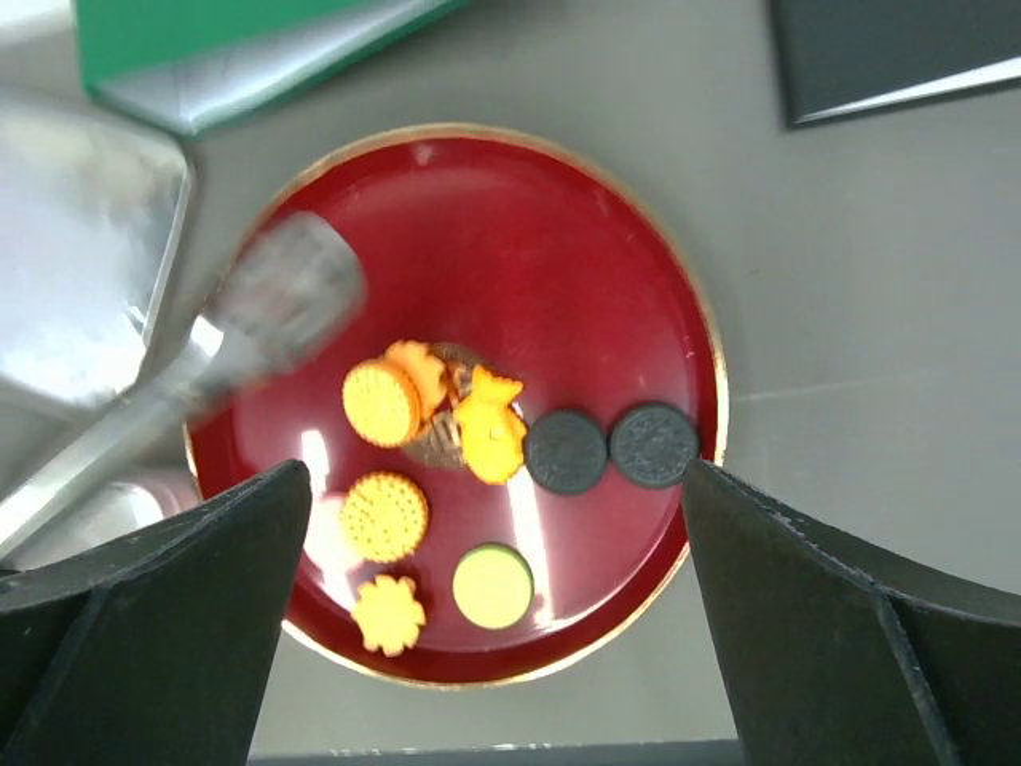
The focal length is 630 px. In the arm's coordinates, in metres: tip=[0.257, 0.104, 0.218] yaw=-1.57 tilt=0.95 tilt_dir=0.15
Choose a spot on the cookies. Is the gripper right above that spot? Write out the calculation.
Cookies: pixel (383, 402)
Spot straight below the gripper: (571, 449)
Error right in the image ≈ -0.100 m
Error up in the image ≈ 0.025 m
Image right, in the arm's axes = (cos(yaw), sin(yaw)) = (cos(-1.57), sin(-1.57)) = (0.001, -1.000)
Image up, in the arm's axes = (-sin(yaw), cos(yaw)) = (1.000, 0.001)
Move = error right * image right + error up * image up = -0.100 * (0.001, -1.000) + 0.025 * (1.000, 0.001) = (0.025, 0.100) m
Target = tip + move = (0.257, 0.104) + (0.025, 0.100) = (0.282, 0.204) m
Distance to move = sqrt(0.025^2 + 0.100^2) = 0.103 m
Lined up (within 0.02 m)? 0.103 >= 0.02, so no
